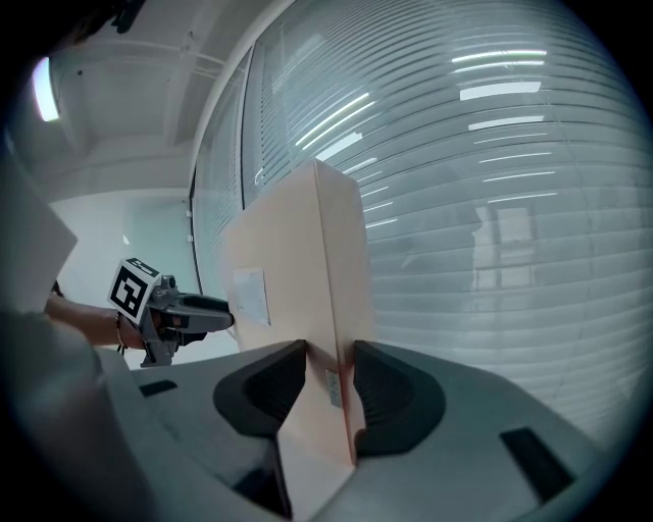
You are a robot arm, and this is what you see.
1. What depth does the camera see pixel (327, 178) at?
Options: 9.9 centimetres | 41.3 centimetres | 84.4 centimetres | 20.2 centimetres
9.9 centimetres
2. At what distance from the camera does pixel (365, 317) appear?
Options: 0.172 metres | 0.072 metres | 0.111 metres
0.111 metres
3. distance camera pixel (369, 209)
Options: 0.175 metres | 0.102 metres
0.175 metres
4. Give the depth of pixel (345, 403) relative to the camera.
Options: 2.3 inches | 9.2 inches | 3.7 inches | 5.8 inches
3.7 inches
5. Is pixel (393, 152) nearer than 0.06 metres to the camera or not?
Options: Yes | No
No
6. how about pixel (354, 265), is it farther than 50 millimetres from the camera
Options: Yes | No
Yes
